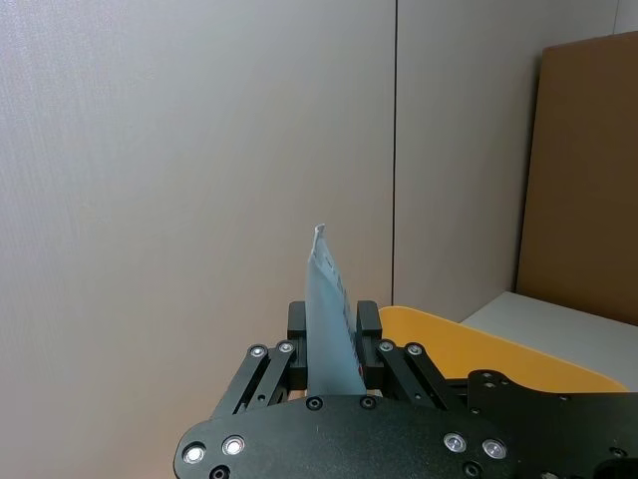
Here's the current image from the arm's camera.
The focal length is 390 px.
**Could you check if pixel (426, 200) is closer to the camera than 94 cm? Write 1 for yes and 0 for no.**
1

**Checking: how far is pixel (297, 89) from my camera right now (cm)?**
40.6 cm

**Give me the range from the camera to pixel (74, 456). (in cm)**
32.5 cm

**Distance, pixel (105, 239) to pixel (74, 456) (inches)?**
7.3 in

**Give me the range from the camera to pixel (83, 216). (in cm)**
29.6 cm

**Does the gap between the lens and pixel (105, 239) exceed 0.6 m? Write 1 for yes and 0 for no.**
0

